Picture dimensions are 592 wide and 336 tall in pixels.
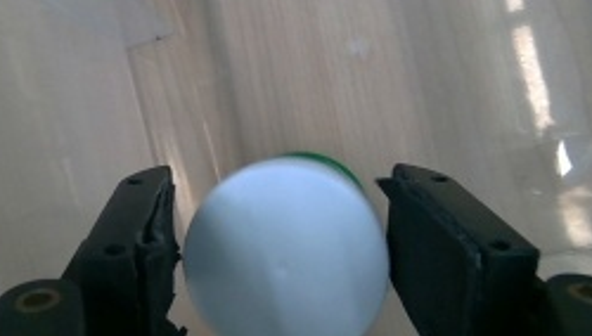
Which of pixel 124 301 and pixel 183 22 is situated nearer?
pixel 124 301

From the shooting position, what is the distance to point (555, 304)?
6.8cm

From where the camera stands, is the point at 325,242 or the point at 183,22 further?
the point at 183,22

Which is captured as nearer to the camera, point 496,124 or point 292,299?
point 292,299

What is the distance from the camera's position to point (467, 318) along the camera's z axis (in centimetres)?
7.2

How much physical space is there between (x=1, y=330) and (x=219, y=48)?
0.114 metres

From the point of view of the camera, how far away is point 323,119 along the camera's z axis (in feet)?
0.511

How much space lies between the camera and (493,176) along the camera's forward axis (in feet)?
0.513

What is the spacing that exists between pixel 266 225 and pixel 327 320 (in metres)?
0.018

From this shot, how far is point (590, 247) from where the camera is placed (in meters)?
0.158

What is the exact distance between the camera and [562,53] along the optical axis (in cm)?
15.4

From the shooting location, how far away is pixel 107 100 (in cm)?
15.7

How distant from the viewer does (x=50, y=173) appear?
158mm

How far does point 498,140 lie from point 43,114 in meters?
0.139

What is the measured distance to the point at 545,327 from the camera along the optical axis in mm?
67

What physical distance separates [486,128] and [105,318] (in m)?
0.123

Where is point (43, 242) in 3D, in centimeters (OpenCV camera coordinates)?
(-8.2, 2.4, 16.0)

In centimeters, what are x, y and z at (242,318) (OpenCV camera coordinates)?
(-0.9, 2.4, 8.2)

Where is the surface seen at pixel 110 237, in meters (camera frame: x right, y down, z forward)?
(-0.027, 0.010, 0.073)
